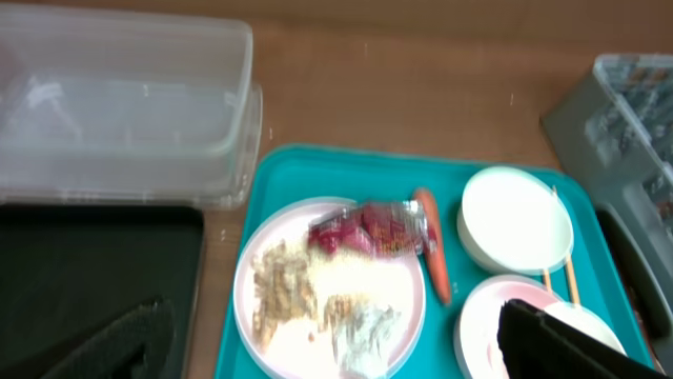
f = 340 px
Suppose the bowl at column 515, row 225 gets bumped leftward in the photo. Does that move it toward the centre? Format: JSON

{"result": "yes"}

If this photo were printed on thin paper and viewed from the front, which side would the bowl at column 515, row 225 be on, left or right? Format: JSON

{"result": "right"}

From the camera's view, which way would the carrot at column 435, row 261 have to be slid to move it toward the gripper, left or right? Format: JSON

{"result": "left"}

